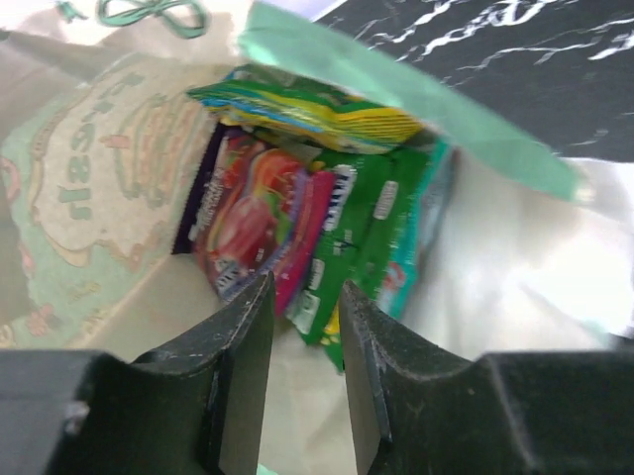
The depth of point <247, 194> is 287 mm.
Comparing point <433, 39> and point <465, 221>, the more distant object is point <433, 39>.
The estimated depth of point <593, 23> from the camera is 245 mm.
